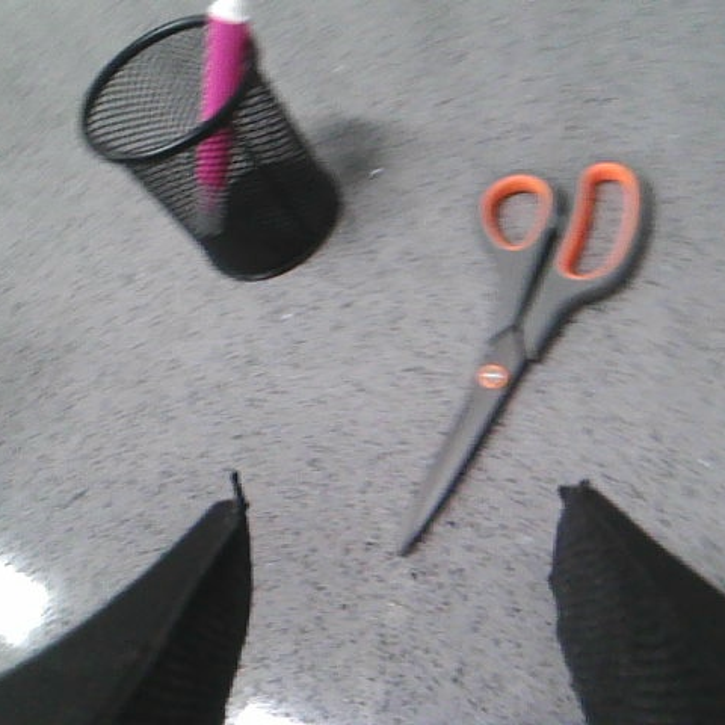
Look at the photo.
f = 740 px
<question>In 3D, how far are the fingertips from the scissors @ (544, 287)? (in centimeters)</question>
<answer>21</answer>
